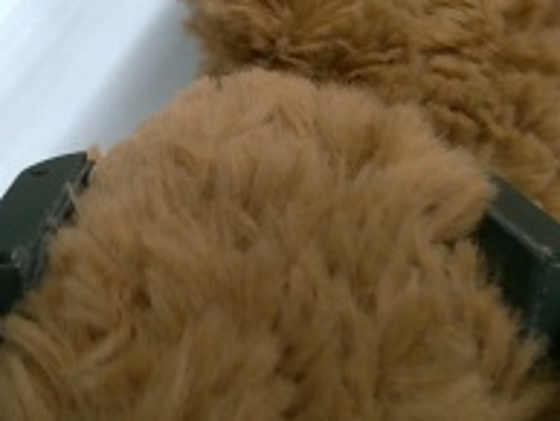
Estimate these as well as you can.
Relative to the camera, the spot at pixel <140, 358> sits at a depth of 0.071 m.
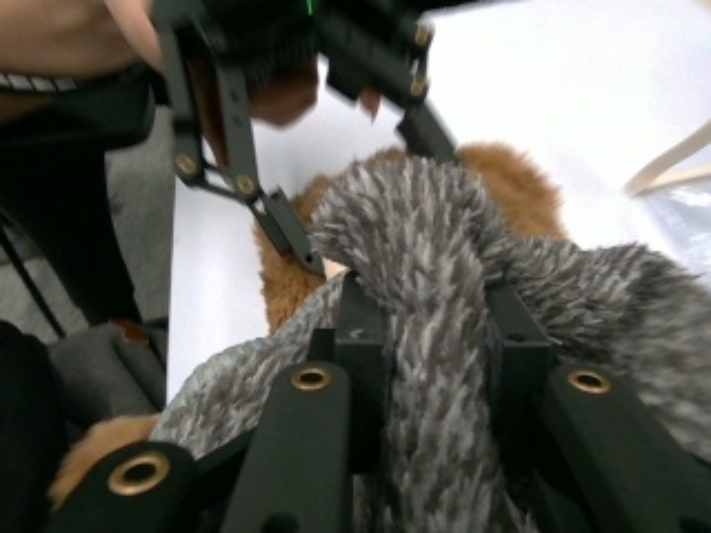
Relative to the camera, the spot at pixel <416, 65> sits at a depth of 0.204 m.
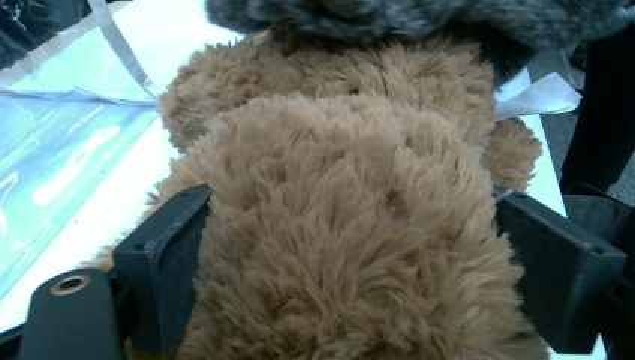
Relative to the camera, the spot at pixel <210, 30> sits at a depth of 0.381 m.
